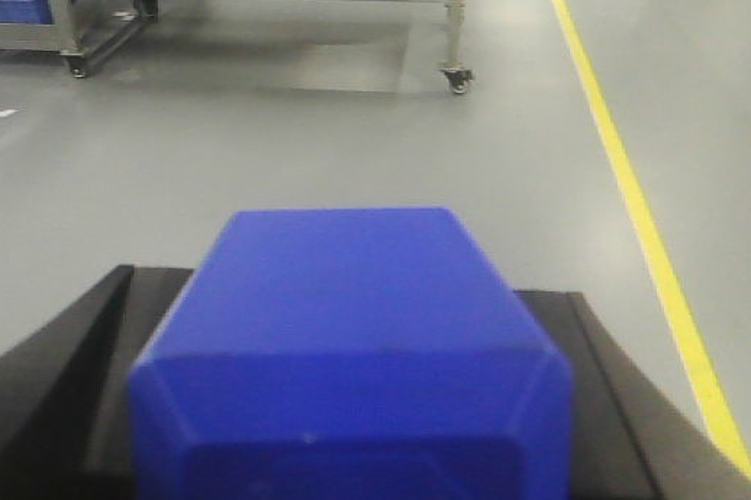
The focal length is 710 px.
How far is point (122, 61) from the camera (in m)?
2.936
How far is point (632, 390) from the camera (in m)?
0.086
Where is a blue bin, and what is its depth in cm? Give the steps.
Position in the image: (345, 374)
Endpoints: (129, 381), (570, 381)
Apparent size = 570 - 129 = 441 px
True size ≈ 4.3 cm
Depth = focal length × true size / apparent size = 710 × 4.3 / 441 = 6.9 cm
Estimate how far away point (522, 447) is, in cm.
6.3
